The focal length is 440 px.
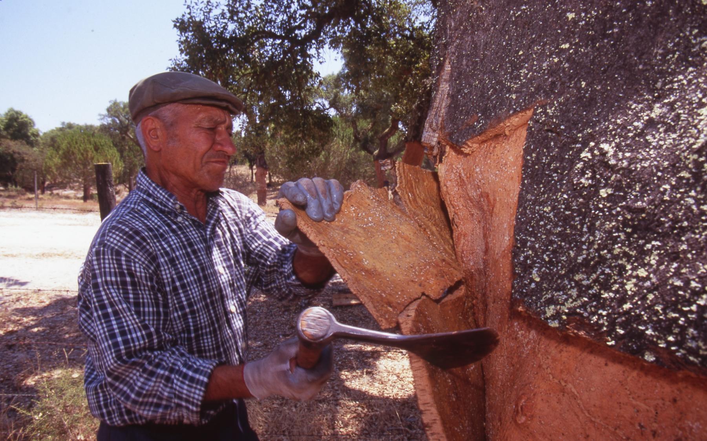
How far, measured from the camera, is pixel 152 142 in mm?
1753

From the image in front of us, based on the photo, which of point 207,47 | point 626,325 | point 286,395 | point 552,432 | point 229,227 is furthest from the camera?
point 207,47

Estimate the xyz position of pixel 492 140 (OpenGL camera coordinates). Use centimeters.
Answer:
(40, 23, -128)

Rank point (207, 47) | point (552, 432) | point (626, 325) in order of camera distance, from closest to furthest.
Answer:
point (626, 325), point (552, 432), point (207, 47)

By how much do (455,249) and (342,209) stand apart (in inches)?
15.5

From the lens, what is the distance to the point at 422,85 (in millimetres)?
6289

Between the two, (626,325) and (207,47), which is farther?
(207,47)

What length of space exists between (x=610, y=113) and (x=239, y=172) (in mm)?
32092

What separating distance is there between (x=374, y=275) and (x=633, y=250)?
26.6 inches

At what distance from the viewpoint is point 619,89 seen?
0.94 meters

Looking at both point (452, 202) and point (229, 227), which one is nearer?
point (452, 202)

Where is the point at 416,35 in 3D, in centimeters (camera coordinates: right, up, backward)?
(103, 301, -712)

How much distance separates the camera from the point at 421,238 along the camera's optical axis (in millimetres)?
1461

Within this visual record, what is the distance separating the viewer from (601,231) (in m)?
0.93

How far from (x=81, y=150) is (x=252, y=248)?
23.7 metres

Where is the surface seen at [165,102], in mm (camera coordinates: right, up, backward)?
(-736, 462, -1717)

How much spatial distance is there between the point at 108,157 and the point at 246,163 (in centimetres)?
1221

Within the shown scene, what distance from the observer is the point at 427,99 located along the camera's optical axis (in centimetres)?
636

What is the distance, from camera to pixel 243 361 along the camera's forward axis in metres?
1.86

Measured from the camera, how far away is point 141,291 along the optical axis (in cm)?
145

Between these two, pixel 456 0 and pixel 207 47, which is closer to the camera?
pixel 456 0

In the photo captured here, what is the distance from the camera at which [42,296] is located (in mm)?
6254

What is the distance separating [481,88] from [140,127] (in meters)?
1.32
